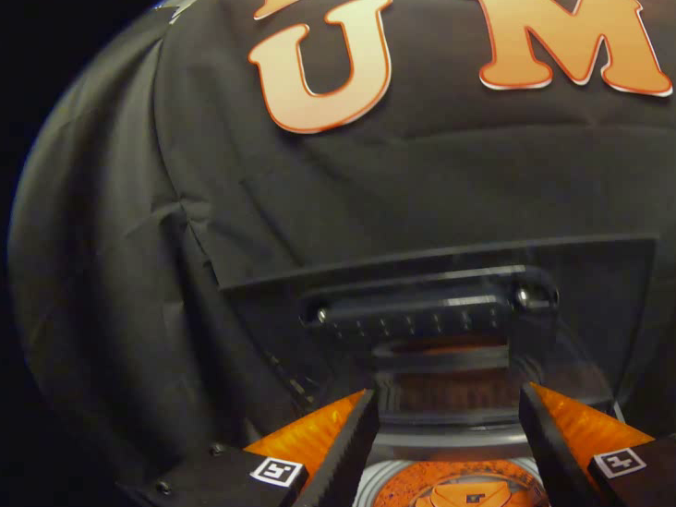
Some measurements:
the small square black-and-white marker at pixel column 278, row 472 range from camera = 68 millimetres
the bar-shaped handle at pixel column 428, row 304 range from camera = 205 millimetres
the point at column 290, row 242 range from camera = 738 millimetres
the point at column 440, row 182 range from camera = 505 millimetres
